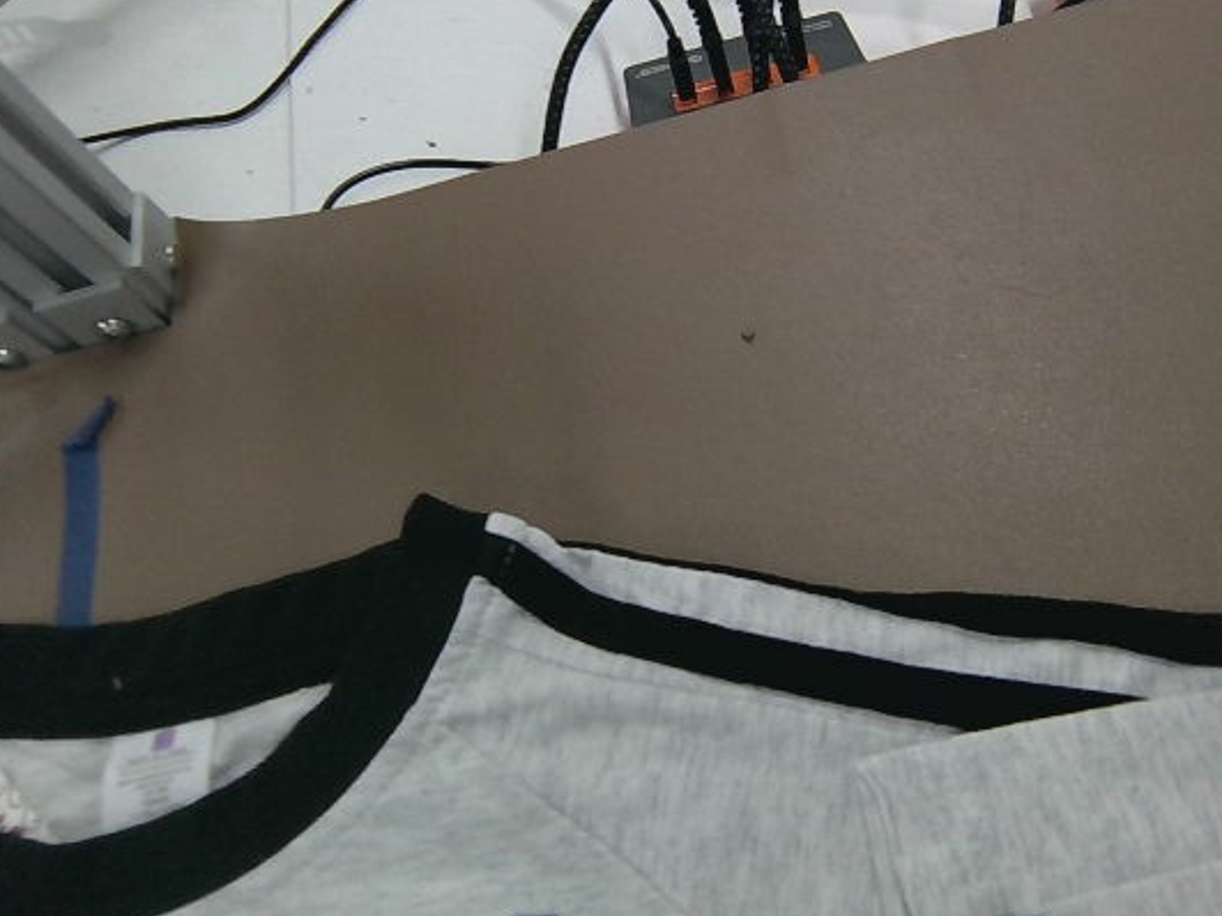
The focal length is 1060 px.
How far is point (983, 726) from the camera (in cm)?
22.2
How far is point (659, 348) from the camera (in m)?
0.280
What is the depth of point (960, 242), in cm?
28.0
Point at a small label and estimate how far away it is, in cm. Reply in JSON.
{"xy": [159, 769], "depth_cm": 24.9}
